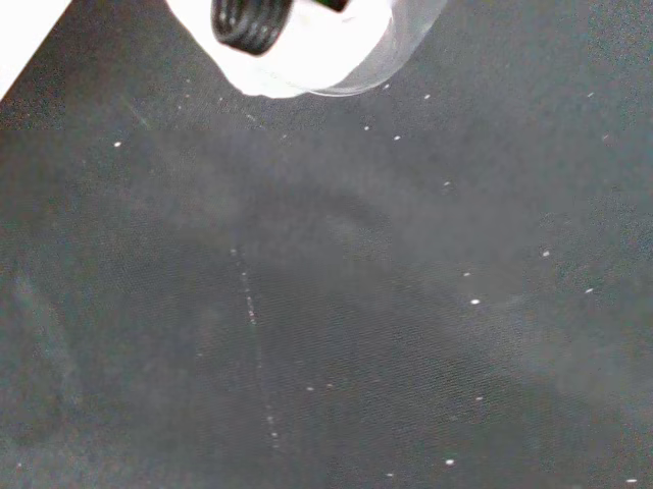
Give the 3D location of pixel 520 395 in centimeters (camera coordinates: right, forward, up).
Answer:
(6.1, 20.0, -4.8)

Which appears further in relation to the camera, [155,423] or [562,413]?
[562,413]

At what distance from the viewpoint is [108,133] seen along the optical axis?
0.195m

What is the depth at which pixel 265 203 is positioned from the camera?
0.201 metres

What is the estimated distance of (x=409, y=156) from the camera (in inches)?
8.68

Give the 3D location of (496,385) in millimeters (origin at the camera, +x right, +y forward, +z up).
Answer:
(53, 199, -45)

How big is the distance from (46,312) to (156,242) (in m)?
0.035

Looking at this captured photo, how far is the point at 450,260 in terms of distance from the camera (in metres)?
0.210

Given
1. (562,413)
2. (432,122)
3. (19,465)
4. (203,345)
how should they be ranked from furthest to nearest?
(432,122)
(562,413)
(203,345)
(19,465)

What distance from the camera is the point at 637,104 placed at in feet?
0.840

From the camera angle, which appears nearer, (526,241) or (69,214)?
(69,214)

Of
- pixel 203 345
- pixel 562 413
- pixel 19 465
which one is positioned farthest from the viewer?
pixel 562 413

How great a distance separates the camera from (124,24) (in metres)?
0.210

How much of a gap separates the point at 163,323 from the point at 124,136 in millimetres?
62

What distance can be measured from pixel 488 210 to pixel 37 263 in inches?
5.75

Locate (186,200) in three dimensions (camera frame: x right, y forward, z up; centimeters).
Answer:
(-4.5, 19.4, 1.4)

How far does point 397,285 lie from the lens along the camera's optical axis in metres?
0.202

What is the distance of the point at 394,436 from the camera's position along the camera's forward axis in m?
0.185

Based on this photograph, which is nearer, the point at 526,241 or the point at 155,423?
the point at 155,423

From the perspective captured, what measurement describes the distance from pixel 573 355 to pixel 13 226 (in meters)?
0.179

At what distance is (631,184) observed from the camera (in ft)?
0.789

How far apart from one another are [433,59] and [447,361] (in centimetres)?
11.5

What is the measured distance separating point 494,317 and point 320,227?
0.065 m
